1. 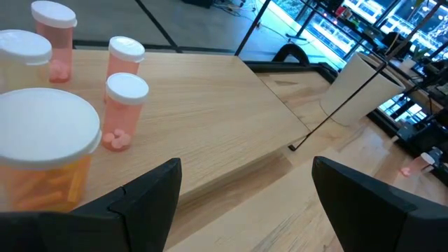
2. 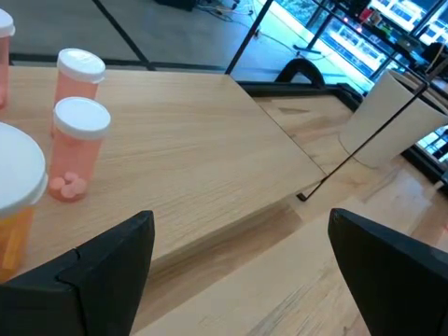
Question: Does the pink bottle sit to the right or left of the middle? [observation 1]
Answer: left

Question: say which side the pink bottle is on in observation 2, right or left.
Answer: left

